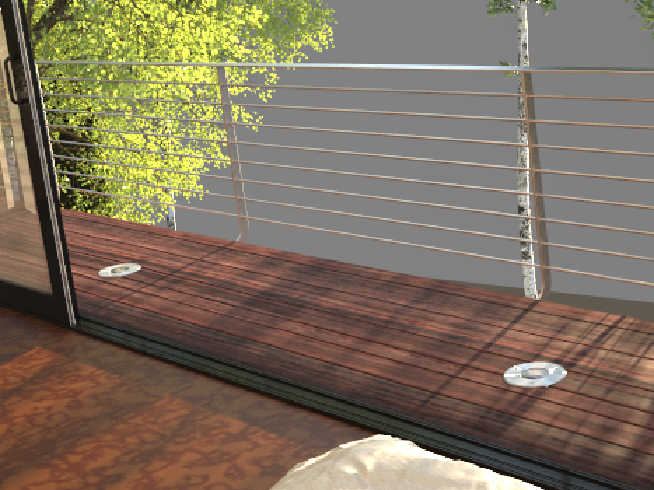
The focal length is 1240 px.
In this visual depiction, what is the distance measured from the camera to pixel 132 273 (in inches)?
199

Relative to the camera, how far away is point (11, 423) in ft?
12.1

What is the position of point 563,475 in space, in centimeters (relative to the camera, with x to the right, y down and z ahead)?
(55, 53, 292)

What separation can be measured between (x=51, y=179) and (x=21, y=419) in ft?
3.44

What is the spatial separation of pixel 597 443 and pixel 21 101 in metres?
2.32

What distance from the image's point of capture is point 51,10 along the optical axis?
16828 millimetres

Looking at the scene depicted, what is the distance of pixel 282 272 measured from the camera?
4.80m

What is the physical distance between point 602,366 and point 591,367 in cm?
3

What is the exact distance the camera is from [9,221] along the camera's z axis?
15.2 ft

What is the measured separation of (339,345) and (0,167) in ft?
4.99

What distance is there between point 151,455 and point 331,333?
900 millimetres

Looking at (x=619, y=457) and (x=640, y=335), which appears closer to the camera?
(x=619, y=457)

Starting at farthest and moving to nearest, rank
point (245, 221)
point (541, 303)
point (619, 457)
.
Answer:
point (245, 221), point (541, 303), point (619, 457)

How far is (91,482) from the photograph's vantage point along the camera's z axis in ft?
10.6

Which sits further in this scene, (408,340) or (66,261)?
(66,261)

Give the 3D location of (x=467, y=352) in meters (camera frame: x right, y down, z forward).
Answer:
(0.42, 0.32, 3.74)

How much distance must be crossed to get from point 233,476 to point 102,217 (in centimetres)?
316

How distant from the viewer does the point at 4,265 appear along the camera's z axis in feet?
15.7

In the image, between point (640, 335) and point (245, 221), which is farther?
point (245, 221)

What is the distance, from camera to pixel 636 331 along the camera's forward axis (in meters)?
3.73

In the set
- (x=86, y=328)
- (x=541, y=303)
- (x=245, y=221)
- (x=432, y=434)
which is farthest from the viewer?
(x=245, y=221)

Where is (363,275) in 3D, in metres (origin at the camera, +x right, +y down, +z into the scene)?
(0.14, 0.11, 4.62)

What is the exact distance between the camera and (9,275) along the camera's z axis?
4.76 m
